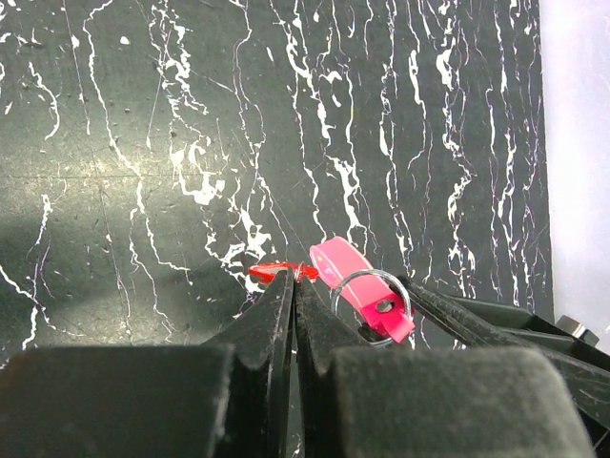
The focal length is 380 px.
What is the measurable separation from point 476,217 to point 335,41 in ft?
0.872

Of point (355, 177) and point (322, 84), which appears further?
point (355, 177)

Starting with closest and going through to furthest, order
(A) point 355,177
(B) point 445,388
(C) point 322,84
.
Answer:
(B) point 445,388
(C) point 322,84
(A) point 355,177

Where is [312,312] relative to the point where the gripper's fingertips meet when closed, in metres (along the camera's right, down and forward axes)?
(0.005, 0.002, -0.051)

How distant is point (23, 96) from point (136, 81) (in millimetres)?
60

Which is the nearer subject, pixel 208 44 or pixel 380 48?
pixel 208 44

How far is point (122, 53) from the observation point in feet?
0.729

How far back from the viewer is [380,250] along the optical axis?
13.96 inches

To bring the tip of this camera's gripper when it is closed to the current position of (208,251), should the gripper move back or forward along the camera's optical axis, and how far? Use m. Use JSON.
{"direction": "forward", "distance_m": 0.108}

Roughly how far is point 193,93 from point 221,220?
0.287ft

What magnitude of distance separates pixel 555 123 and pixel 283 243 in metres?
0.506

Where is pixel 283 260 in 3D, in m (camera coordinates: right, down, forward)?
(-0.011, 0.022, 0.293)

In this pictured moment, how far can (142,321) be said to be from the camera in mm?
234

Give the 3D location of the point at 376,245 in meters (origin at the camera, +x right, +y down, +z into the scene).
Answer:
(0.073, 0.013, 0.350)

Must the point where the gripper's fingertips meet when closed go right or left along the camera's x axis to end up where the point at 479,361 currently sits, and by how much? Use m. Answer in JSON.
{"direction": "right", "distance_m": 0.018}

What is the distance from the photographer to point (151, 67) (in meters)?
0.232

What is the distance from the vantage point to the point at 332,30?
31.2cm

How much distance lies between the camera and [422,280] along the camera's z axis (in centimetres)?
39.2

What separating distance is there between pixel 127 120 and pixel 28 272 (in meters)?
0.102

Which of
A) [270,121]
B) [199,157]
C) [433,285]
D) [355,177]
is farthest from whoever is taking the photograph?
[433,285]

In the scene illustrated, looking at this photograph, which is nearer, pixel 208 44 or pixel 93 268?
pixel 93 268

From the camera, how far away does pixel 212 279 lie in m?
0.260

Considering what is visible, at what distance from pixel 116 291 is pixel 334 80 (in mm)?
233

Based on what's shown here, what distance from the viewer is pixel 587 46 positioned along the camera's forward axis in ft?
1.705

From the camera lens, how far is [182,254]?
24.7 cm

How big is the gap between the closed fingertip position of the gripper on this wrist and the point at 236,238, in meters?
0.128

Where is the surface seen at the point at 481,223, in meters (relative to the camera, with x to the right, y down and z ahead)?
(0.224, -0.009, 0.454)
